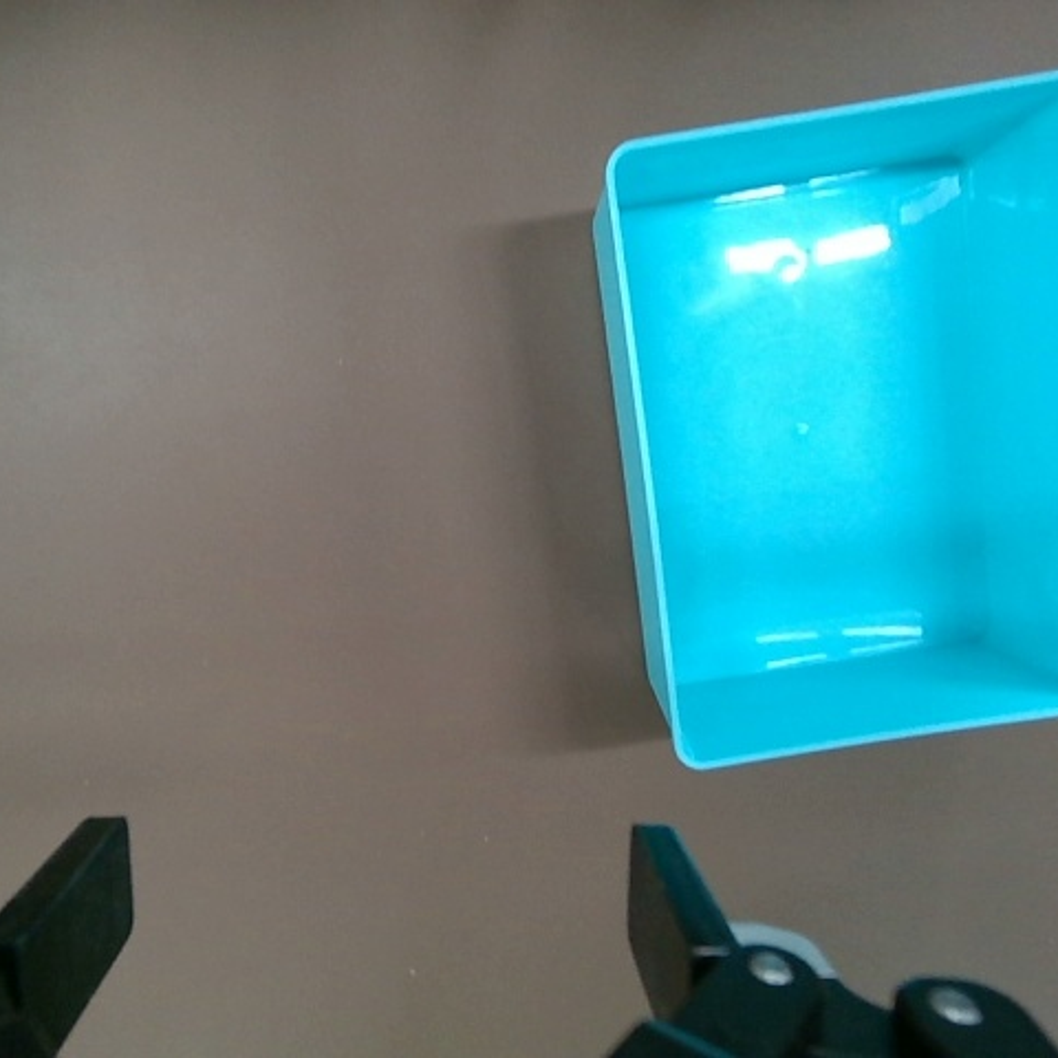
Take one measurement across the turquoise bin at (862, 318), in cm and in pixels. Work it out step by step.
True size ≈ 31.7 cm
Edges: (845, 106), (921, 732)
Size in pixels = √((921 − 845)² + (732 − 106)²) = 631 px
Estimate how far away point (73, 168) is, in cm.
50.1
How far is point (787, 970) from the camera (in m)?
0.102
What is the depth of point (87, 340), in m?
0.516
